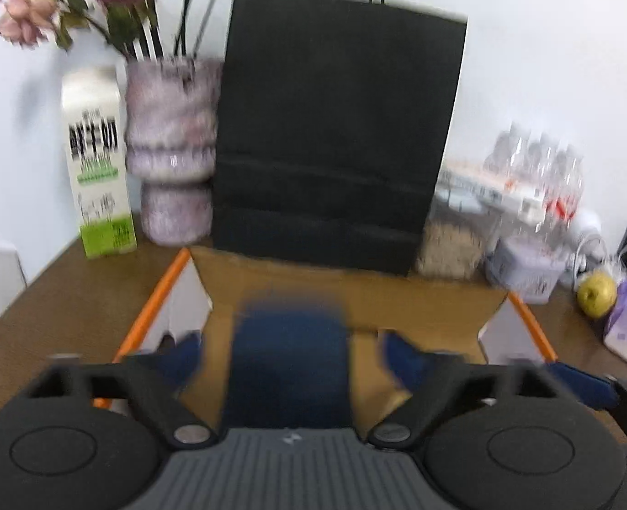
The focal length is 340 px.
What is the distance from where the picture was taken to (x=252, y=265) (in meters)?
0.30

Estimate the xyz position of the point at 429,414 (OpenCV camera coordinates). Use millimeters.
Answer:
(26, 35, 67)

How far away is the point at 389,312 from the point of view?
0.33 meters

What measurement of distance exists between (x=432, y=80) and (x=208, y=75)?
24.3 centimetres

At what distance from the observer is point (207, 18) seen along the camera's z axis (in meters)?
0.36

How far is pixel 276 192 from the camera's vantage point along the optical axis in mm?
391

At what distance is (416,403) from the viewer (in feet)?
0.24

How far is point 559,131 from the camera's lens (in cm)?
42.6

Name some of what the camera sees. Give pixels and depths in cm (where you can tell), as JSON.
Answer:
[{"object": "open cardboard box", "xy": [354, 284], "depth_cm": 31.1}, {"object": "dark blue case", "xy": [290, 367]}]

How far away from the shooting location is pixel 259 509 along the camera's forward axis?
1.60 inches

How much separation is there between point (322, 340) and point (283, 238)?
0.30 metres

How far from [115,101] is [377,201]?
0.33 meters

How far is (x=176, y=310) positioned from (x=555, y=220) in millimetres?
554

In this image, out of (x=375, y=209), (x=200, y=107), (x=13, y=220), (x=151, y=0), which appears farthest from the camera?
(x=13, y=220)

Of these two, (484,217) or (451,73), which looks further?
(484,217)

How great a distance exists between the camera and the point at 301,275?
0.31m

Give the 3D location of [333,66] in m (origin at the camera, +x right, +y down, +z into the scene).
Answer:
(0.024, -0.196, 0.317)

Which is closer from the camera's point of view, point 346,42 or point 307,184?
point 346,42
